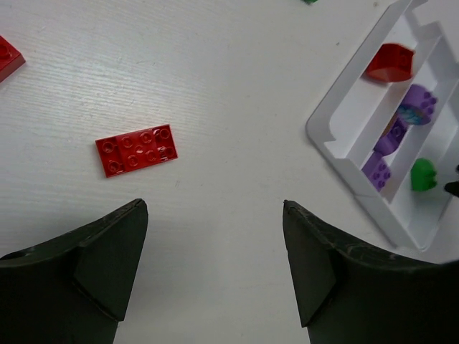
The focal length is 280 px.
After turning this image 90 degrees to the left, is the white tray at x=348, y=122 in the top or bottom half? top
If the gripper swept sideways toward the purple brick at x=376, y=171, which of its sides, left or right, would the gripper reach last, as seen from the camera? right
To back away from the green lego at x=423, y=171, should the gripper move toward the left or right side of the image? left
